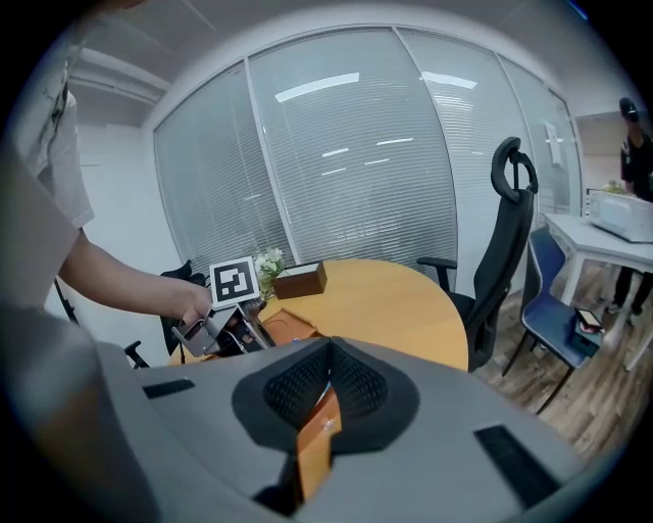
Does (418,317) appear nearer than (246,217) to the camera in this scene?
Yes

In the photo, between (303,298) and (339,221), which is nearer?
(303,298)

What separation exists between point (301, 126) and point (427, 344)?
1.127 meters

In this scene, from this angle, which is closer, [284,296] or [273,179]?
[284,296]

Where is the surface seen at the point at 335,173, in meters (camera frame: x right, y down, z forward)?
(0.036, -0.510, 0.808)

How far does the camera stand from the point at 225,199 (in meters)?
0.900

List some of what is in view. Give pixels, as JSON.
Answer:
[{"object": "open box", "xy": [315, 443]}]

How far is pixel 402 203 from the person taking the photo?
83.0 centimetres

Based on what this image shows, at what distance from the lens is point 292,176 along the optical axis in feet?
2.725

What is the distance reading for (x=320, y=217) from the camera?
902 millimetres

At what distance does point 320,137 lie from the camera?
2.430ft

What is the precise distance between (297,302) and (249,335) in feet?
1.259

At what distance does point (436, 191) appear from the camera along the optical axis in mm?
781

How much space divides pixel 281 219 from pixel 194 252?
33.87 inches

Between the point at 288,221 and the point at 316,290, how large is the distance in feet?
1.748

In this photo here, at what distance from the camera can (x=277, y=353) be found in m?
0.079

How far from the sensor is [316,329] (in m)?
0.307

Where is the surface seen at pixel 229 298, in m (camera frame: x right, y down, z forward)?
(-0.127, 0.046, 0.174)
